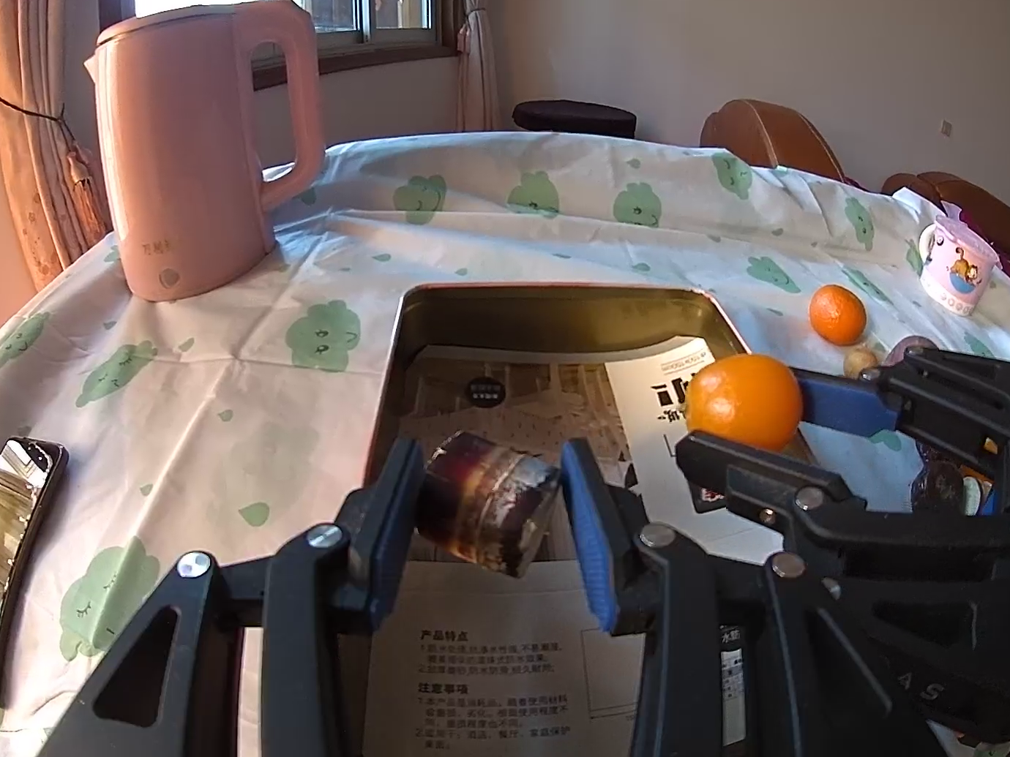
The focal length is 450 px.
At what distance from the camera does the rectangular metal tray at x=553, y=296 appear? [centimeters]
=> about 20.6 centimeters
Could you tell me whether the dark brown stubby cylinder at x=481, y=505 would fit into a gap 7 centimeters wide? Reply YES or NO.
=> YES
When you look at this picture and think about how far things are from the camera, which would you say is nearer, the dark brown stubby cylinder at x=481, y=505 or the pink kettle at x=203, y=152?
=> the dark brown stubby cylinder
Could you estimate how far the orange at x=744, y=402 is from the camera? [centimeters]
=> about 11.1 centimeters
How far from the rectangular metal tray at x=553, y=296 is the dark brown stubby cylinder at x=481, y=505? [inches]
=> about 4.9 inches
